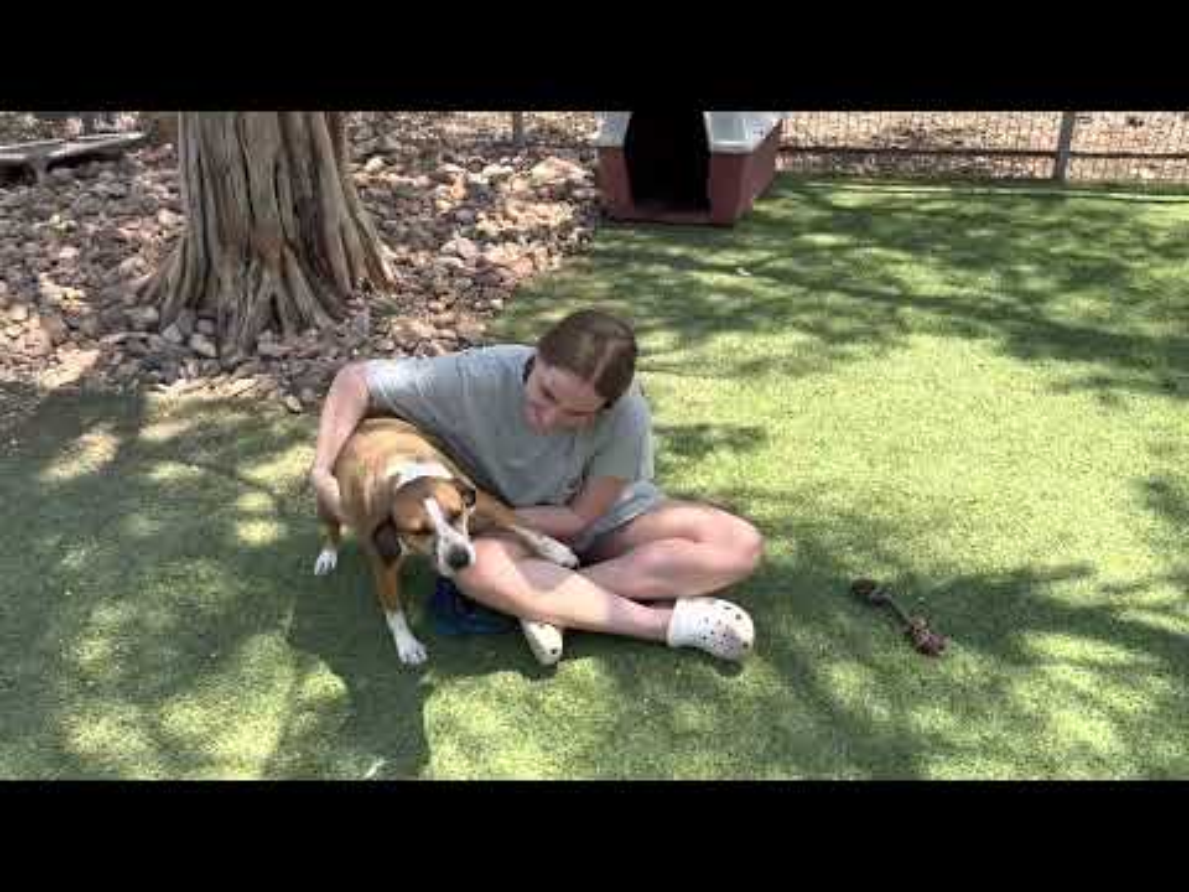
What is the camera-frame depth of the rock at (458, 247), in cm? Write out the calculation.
Edges: (442, 244), (478, 256)
Physical span parallel to the image plane ≈ 19.1 cm
Apparent span = √((478 − 442)² + (256 − 244)²) = 38 px
Focal length ≈ 1090 px
Depth = focal length × physical span / apparent span = 1090 × 19.1 / 38 = 547.9 cm
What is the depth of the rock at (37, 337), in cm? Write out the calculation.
Edges: (39, 318), (39, 357)
Physical span parallel to the image plane ≈ 16.5 cm
Apparent span = 357 − 318 = 39 px
Depth = focal length × physical span / apparent span = 1090 × 16.5 / 39 = 461.2 cm
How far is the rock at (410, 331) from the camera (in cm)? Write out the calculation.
Edges: (390, 331), (435, 331)
Physical span parallel to the image plane ≈ 19.4 cm
Apparent span = 435 − 390 = 45 px
Depth = focal length × physical span / apparent span = 1090 × 19.4 / 45 = 469.9 cm
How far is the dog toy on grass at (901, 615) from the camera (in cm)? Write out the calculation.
Edges: (855, 579), (942, 655)
Physical span parallel to the image plane ≈ 31.8 cm
Apparent span = √((942 − 855)² + (655 − 579)²) = 116 px
Depth = focal length × physical span / apparent span = 1090 × 31.8 / 116 = 298.8 cm
